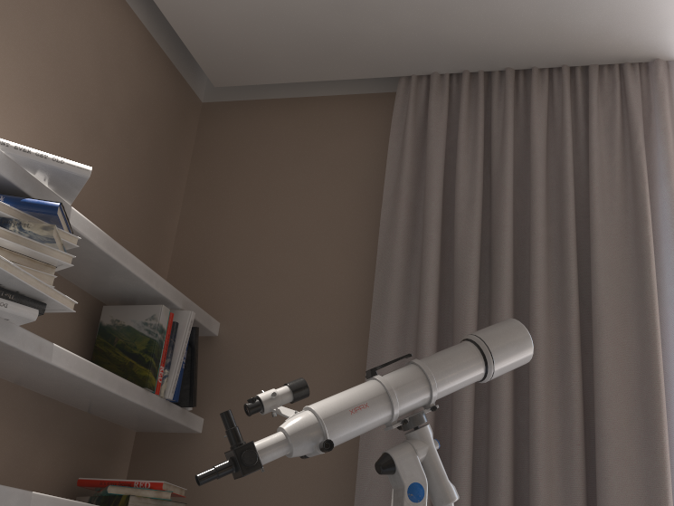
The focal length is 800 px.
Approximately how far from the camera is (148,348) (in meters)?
2.36

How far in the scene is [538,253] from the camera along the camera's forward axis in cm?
239

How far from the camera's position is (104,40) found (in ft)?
8.49

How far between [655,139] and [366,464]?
140 cm

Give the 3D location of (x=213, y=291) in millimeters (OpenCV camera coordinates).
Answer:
(-422, 136, 2847)

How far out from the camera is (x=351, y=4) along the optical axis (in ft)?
8.44

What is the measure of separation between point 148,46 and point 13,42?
2.26 feet

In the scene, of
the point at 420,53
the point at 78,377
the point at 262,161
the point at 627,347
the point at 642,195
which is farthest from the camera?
the point at 262,161

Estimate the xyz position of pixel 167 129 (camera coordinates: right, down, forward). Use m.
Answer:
(-0.60, -0.44, 2.95)

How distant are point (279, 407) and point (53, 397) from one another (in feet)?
2.96

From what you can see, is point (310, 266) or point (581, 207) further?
point (310, 266)

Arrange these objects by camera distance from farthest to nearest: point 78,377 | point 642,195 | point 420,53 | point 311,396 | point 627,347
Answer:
point 420,53, point 311,396, point 642,195, point 627,347, point 78,377

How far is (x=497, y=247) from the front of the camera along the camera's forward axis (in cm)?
245

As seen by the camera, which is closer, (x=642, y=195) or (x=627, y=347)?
(x=627, y=347)

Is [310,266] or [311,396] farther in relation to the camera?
[310,266]

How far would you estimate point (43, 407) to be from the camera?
228 cm

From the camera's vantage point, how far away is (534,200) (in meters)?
2.48

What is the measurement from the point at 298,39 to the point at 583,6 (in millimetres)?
966

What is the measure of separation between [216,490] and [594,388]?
1212 mm

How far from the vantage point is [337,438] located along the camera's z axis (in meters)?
1.61

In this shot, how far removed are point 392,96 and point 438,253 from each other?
29.6 inches

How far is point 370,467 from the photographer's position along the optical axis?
2.33 metres

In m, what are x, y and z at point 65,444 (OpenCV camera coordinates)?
(-0.76, 0.54, 2.36)
